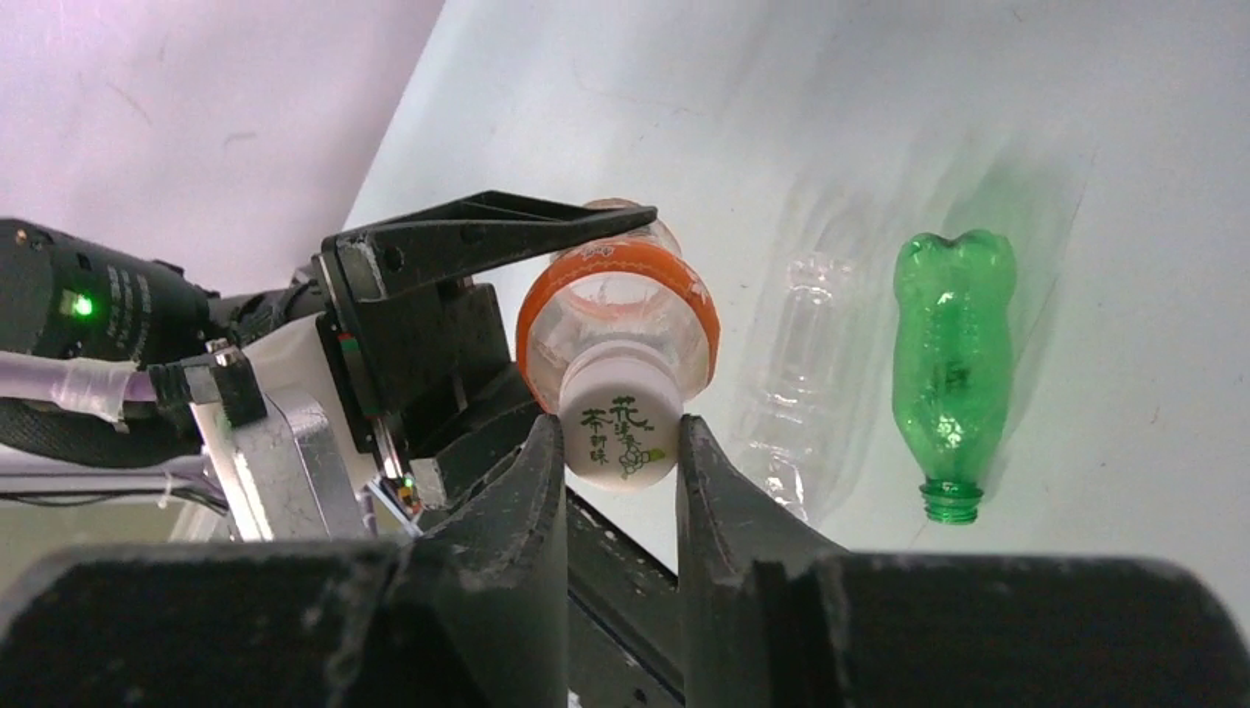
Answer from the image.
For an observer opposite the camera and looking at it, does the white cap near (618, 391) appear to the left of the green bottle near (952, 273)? No.
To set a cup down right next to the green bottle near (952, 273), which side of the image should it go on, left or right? Right.
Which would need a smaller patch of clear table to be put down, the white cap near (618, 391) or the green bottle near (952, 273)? The white cap.
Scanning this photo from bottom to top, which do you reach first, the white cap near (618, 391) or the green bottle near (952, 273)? The white cap.
